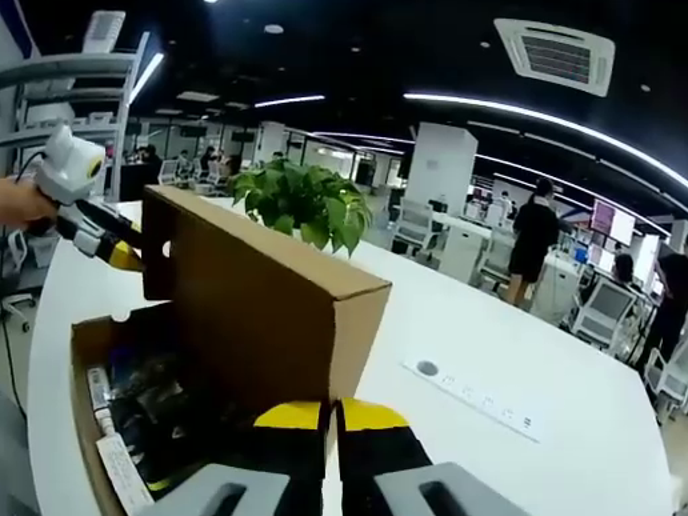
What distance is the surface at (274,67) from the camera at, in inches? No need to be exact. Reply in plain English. The distance between the lens and the surface at (274,67) is 148 in.
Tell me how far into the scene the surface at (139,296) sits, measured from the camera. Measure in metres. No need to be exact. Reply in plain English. The range from the camera to the surface at (139,296) is 0.46 m.
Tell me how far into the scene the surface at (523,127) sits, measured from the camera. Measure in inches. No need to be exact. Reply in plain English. The z-distance from the camera to the surface at (523,127) is 152 in.
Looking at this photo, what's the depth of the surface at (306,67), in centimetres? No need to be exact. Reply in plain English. The z-distance from the camera to the surface at (306,67) is 370 cm.
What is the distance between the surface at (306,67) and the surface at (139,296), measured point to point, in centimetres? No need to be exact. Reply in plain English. Measured in 3D, the distance from the surface at (306,67) to the surface at (139,296) is 450 cm.
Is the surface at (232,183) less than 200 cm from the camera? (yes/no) Yes.
